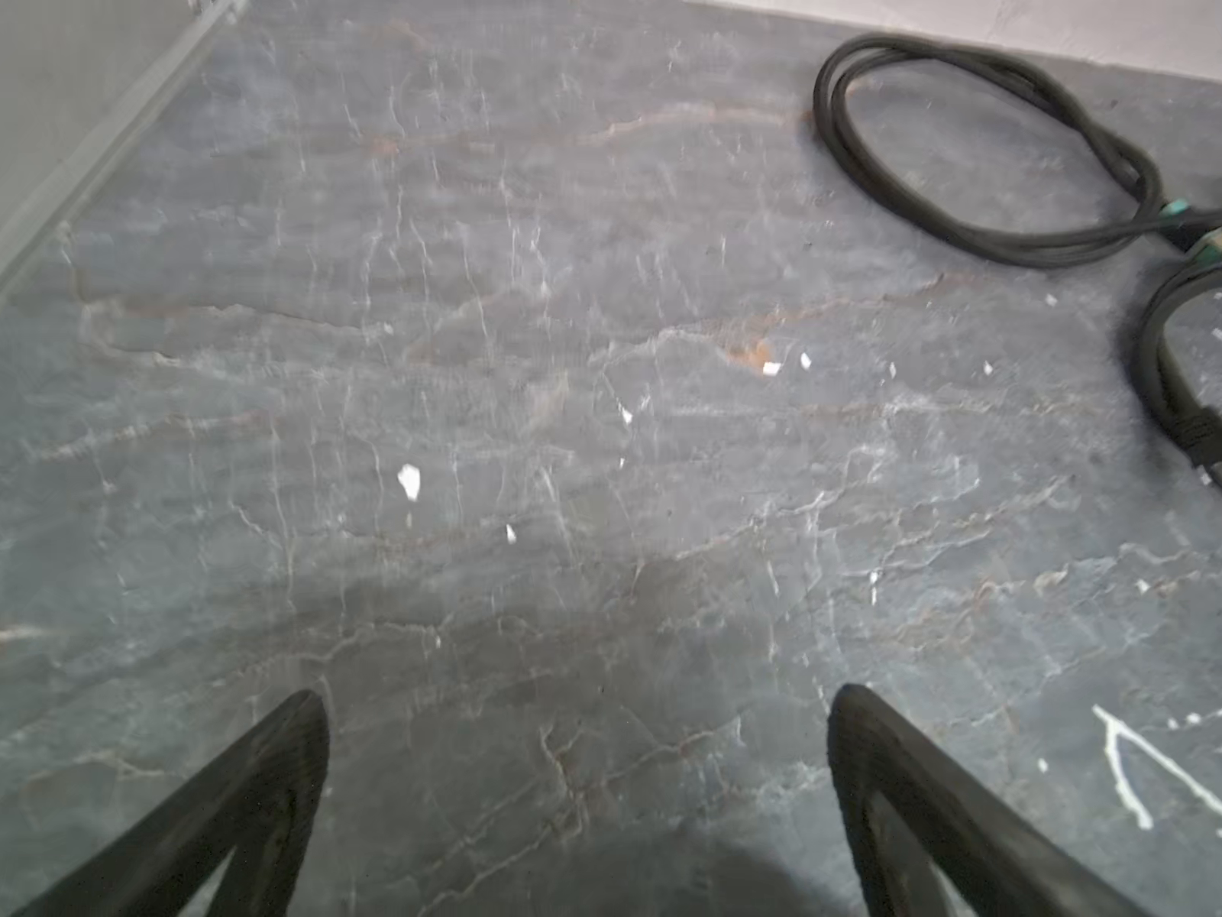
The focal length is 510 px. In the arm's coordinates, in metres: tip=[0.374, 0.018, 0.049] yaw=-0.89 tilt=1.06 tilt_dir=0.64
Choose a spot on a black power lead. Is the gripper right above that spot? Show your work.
Black power lead: at (872, 55)
Going straight down, the gripper lands at: (562, 748)
Error right in the picture ≈ 0.172 m
Error up in the picture ≈ 0.315 m
Picture right, in the arm's axes = (cos(yaw), sin(yaw)) = (cos(-0.89), sin(-0.89)) = (0.629, -0.777)
Picture up, in the arm's axes = (-sin(yaw), cos(yaw)) = (0.777, 0.629)
Move = error right × picture right + error up × picture up = 0.172 × (0.629, -0.777) + 0.315 × (0.777, 0.629) = (0.353, 0.064) m
Goal = tip + move = (0.374, 0.018) + (0.353, 0.064) = (0.727, 0.082) m
Length of the move = √(0.353² + 0.064²) = 0.359 m
Lined up (within 0.02 m)? 0.359 ≥ 0.02, so no
